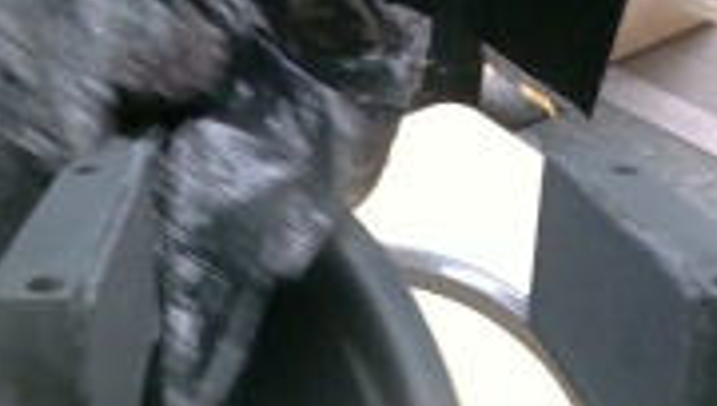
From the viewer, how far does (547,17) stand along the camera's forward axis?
1.625m

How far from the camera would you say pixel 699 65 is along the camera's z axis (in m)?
2.106

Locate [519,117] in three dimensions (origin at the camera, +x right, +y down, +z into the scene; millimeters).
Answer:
(339, -186, 1891)

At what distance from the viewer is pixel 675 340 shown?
0.266 ft

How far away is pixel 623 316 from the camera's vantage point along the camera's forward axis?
90 millimetres

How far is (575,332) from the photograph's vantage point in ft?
0.327

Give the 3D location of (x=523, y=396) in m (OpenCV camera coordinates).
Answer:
(0.086, 0.102, 0.479)

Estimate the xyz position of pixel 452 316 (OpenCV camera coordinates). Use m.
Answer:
(0.053, 0.066, 0.524)

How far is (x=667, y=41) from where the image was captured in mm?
2181

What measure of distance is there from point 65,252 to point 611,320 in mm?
55

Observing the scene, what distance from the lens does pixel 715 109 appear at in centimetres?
195.6

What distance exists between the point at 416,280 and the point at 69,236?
46.2cm

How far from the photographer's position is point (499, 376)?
48.9 centimetres

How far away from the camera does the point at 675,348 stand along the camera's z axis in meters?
0.081
